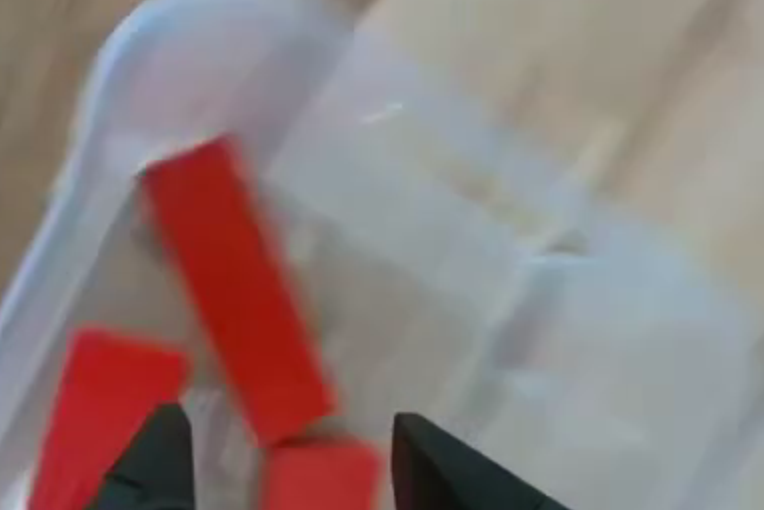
Question: Measure the width of the red block near (199, 195) from the image.
Answer: 0.9 in

Question: Length of the red block near (199, 195)?
a. 1.0 in b. 1.4 in c. 2.0 in d. 2.9 in
Answer: d. 2.9 in

